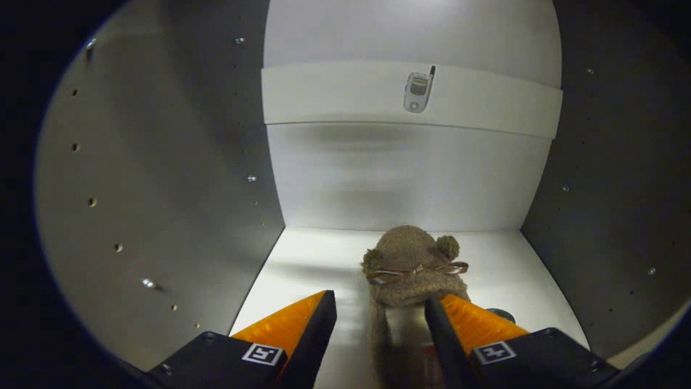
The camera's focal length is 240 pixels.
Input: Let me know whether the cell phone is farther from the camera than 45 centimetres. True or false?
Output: False.
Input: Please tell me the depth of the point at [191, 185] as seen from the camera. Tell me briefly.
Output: The point at [191, 185] sits about 14.8 centimetres away.
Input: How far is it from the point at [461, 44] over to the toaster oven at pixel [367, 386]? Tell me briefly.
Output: I'd need a view that shows the toaster oven, and this one doesn't.
